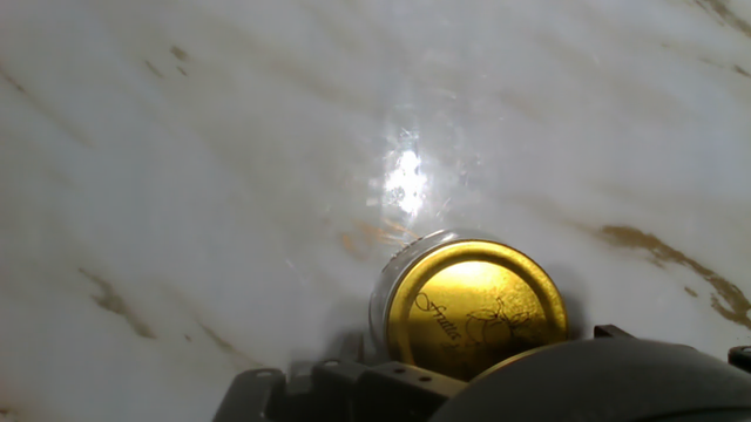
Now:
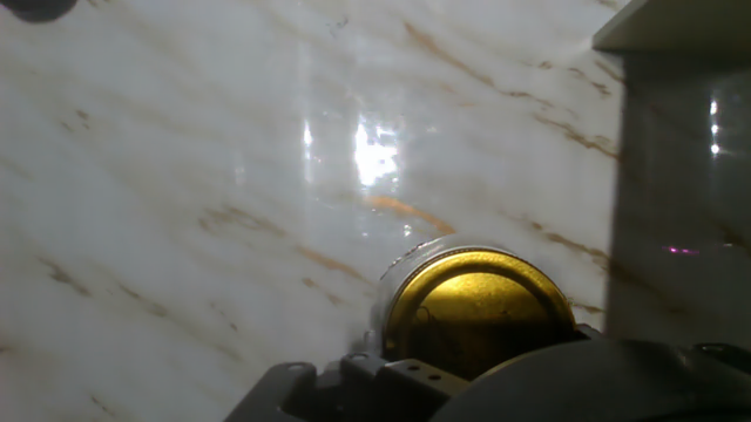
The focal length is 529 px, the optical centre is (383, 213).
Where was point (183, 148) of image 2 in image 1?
[329, 121]
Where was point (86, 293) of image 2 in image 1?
[147, 333]
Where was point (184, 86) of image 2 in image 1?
[342, 27]
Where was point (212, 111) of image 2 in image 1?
[380, 71]
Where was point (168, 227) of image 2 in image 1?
[290, 242]
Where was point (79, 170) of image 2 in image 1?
[163, 138]
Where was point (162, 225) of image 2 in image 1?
[282, 238]
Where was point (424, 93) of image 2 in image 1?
[712, 76]
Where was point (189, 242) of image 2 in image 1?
[320, 268]
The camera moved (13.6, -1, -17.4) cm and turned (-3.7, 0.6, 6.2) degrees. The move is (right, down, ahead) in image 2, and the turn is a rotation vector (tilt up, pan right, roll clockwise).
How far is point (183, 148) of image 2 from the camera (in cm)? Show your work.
In image 1: (329, 121)
Lens distortion: small
Corrected for the turn = (329, 121) rotated by (3.7, -0.6, -6.2) degrees = (311, 92)
Disparity in x = 311 - 183 = 128 px
Pixels from centre = 311 - 383 = -72 px
Depth = (focal length · move right - pixels from centre · move ahead) / disparity = (529 · 13.6 - (-72) · (-17.4)) / 128 = (7194.4 - 1252.8) / 128 = 5941.6 / 128 = 46.4 cm
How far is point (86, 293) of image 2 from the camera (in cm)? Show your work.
In image 1: (147, 333)
Lens distortion: small
Corrected for the turn = (147, 333) rotated by (3.7, -0.6, -6.2) degrees = (156, 323)
Disparity in x = 156 - 86 = 70 px
Pixels from centre = 156 - 383 = -227 px
Depth = (focal length · move right - pixels from centre · move ahead) / disparity = (529 · 13.6 - (-227) · (-17.4)) / 70 = (7194.4 - 3949.8) / 70 = 3244.6 / 70 = 46.4 cm
